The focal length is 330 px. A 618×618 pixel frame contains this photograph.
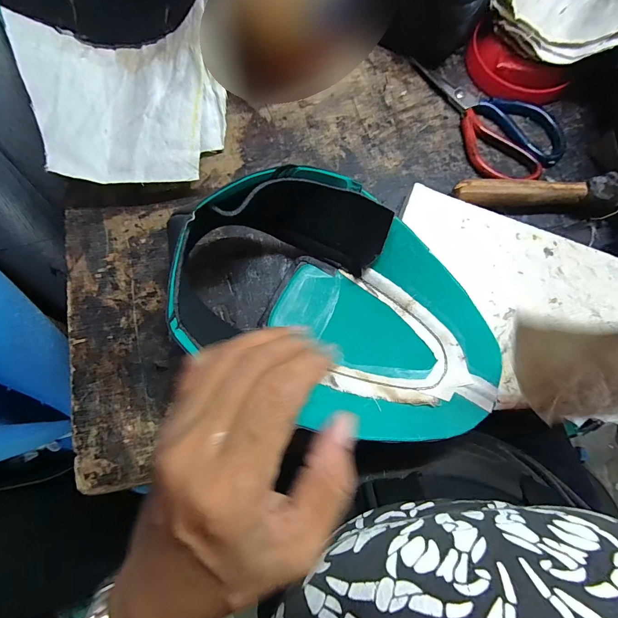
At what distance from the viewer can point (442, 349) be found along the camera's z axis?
10.30 inches

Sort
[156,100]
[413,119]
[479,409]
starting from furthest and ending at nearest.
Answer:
[413,119] → [156,100] → [479,409]

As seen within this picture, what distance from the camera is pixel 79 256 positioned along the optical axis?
319 millimetres

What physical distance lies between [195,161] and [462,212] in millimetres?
257

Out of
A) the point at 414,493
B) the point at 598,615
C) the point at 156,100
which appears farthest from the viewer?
the point at 156,100

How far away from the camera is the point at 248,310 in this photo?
12.21 inches

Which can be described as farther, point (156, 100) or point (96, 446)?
point (156, 100)

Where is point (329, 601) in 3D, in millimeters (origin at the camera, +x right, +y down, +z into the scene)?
(10, 140, 158)

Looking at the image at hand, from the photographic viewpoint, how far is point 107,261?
320 millimetres

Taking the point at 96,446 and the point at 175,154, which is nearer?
the point at 96,446

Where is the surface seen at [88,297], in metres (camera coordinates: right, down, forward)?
(-0.205, -0.011, 0.308)

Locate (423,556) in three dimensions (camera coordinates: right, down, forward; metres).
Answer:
(0.058, 0.124, 0.165)

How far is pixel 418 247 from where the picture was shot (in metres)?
0.270

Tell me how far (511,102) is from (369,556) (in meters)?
0.440

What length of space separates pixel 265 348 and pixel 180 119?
10.61 inches

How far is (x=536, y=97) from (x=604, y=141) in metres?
0.085

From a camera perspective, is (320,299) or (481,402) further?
(320,299)

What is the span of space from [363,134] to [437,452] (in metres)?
0.336

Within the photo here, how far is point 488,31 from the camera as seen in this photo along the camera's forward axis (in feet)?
1.221

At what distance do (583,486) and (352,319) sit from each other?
14.72 inches

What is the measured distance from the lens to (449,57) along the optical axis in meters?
0.391

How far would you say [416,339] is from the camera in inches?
10.53

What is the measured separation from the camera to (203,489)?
0.356 ft
